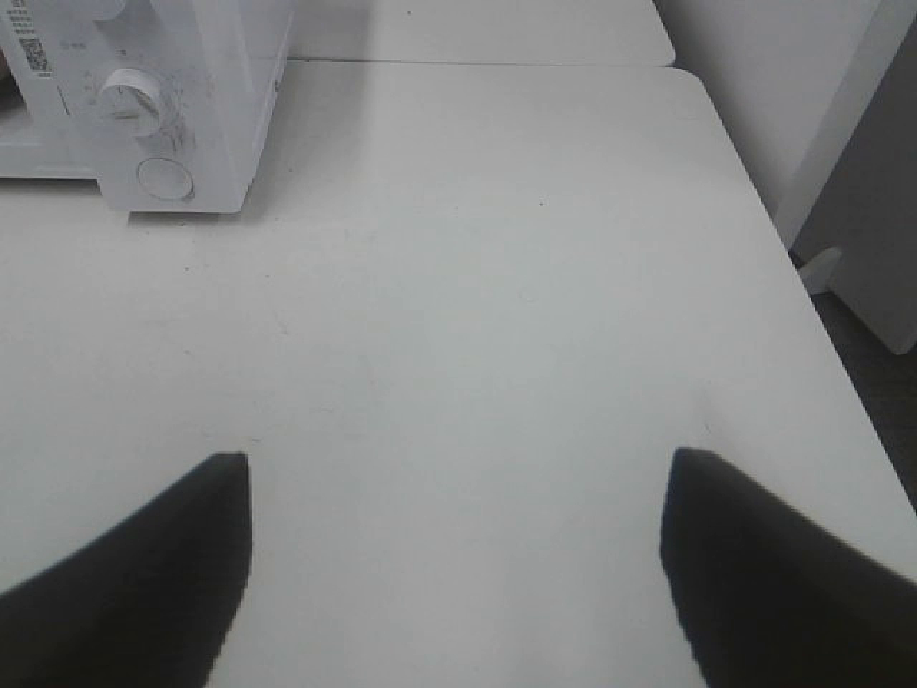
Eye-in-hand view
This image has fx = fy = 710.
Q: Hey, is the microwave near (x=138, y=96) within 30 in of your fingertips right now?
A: yes
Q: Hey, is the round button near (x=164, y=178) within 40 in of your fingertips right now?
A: yes
